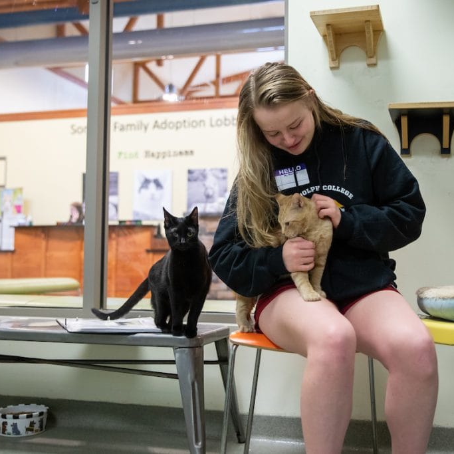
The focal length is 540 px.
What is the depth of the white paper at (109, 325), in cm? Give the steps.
Opposite edges: (60, 326), (155, 325)
Physical span ≈ 30.6 cm
Span in the image = √((155 − 60)² + (326 − 325)²) = 95 px
Distance from the camera = focal length × physical span ÷ span in the image = 540 × 30.6 ÷ 95 = 173.9 cm
